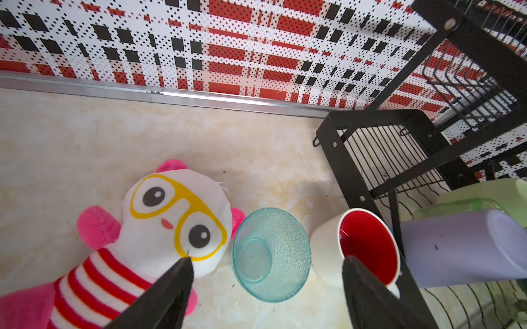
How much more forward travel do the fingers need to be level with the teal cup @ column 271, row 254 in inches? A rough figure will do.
5 inches
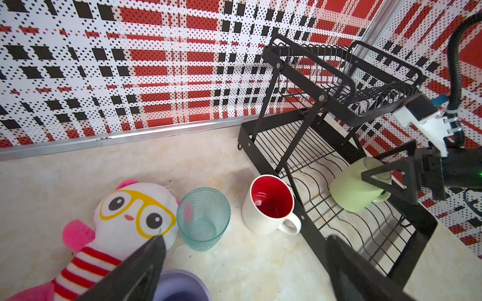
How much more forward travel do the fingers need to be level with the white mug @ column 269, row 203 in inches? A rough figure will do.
9 inches
